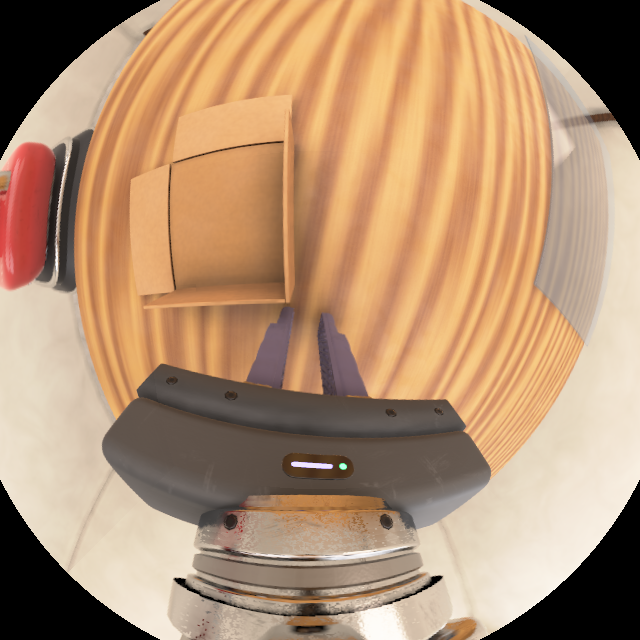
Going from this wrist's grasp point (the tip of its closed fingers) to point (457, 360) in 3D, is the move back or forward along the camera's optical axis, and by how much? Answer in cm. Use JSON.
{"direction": "forward", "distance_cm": 4.2}

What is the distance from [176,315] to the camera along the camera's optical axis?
0.676ft

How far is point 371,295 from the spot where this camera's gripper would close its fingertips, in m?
0.070

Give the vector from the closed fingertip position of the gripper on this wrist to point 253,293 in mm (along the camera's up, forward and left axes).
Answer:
(22, -49, 37)

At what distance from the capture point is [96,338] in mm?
208

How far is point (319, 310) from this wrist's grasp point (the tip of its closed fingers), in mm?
18

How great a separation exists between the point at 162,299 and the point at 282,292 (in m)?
0.110

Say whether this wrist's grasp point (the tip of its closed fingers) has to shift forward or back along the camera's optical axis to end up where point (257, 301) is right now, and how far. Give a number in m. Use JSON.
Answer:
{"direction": "back", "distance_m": 0.066}

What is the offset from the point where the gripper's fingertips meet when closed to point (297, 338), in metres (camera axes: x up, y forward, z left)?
(-0.018, 0.016, 0.010)

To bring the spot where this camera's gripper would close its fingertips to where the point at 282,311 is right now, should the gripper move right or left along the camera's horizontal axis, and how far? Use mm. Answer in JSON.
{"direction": "left", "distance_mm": 19}

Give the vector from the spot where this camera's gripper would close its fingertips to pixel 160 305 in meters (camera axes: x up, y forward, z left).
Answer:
(0.013, -0.070, 0.112)

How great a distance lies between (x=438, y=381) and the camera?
0.260 meters

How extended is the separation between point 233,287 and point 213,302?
0.045m

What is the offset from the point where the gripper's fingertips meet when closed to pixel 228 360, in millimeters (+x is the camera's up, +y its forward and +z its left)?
(-45, 21, 91)

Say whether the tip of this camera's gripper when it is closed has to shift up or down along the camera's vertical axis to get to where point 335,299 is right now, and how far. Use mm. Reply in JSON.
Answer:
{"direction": "up", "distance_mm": 22}

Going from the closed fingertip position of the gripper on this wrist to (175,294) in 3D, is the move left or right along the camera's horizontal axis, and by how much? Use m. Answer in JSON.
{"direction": "left", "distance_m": 0.120}

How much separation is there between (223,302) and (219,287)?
0.179ft

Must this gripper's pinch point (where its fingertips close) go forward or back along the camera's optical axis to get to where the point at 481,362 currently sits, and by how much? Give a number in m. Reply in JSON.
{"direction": "forward", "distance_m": 0.048}

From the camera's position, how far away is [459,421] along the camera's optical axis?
71mm

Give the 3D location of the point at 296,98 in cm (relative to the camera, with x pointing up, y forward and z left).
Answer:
(21.9, 13.1, 2.3)
